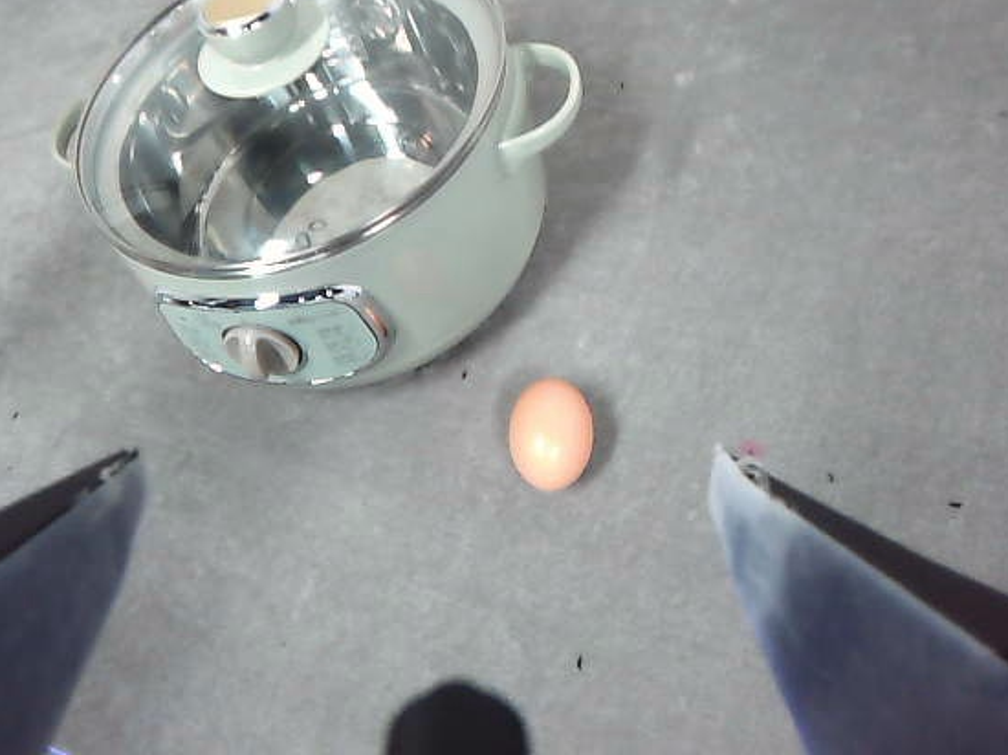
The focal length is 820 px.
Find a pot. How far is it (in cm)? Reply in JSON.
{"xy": [305, 158], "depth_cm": 55.0}
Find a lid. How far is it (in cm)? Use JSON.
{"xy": [312, 90], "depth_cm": 51.8}
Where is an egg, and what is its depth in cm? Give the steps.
Pixel: (552, 429)
Edges: (550, 378), (550, 490)
Size in the image = 490 - 378 = 112 px
Actual size: about 5.7 cm
Depth = focal length * actual size / size in the image = 820 * 5.7 / 112 = 41.7 cm
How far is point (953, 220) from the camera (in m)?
0.455
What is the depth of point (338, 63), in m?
0.501
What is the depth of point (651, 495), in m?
0.417
